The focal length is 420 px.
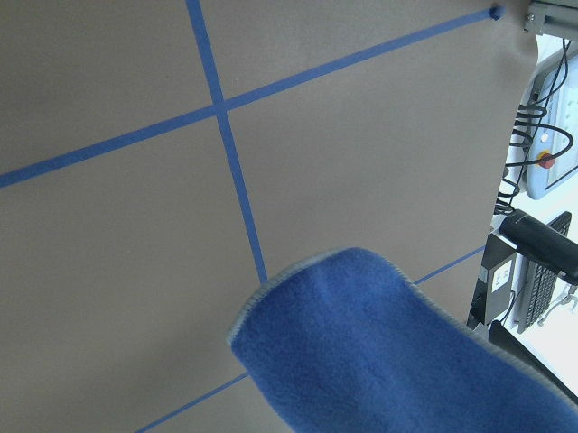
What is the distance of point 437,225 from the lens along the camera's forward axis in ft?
2.046

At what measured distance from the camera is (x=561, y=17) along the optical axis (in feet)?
1.448

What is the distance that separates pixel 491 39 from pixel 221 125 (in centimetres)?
32.7

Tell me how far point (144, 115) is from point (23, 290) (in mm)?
188

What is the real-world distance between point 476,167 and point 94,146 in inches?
19.41

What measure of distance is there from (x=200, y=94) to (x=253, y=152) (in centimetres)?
7.9

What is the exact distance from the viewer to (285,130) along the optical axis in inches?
16.08

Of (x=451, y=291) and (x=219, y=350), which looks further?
(x=451, y=291)

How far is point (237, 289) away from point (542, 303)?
115.3 centimetres

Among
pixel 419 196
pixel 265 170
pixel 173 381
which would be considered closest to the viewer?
pixel 265 170

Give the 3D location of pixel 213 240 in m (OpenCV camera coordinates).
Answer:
(-0.079, 0.022, 0.438)

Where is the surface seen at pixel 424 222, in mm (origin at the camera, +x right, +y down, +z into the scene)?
(193, 5, 604)

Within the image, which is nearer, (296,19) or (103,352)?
(296,19)

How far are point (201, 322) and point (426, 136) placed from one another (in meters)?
0.350

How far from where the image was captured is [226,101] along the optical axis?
1.193 ft

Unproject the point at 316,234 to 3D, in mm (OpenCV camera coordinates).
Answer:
(33, 19, 511)

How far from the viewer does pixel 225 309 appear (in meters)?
0.504

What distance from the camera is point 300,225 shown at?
1.600ft

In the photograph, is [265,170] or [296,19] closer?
[296,19]

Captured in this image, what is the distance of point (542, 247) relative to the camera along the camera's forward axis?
2.820 ft

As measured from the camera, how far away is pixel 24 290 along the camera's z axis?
1.203ft

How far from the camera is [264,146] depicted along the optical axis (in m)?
0.406

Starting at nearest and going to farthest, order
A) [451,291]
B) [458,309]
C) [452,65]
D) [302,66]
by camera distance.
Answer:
[302,66] < [452,65] < [451,291] < [458,309]
